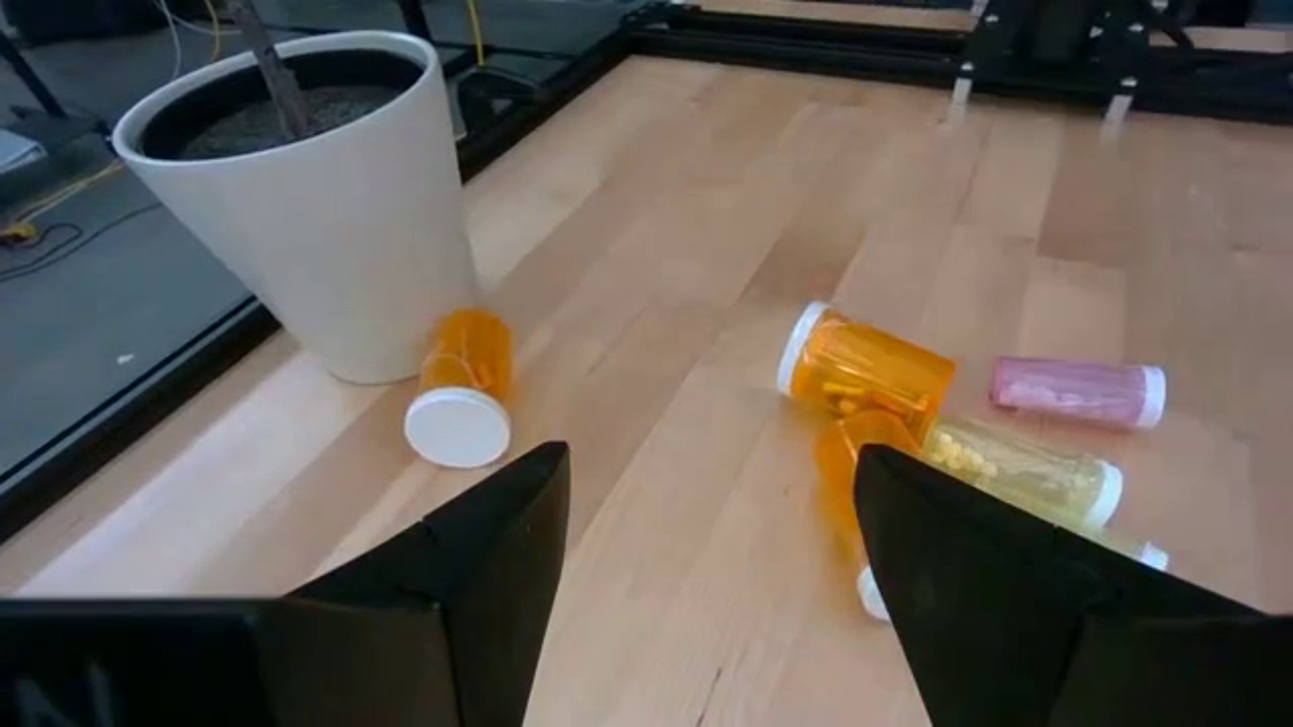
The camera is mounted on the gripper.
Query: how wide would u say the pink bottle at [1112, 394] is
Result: About 0.024 meters across.
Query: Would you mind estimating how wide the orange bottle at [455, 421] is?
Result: 0.038 meters
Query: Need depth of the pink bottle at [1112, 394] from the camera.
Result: 0.276 meters.
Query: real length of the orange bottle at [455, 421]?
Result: I'd put the orange bottle at [455, 421] at 0.075 meters.
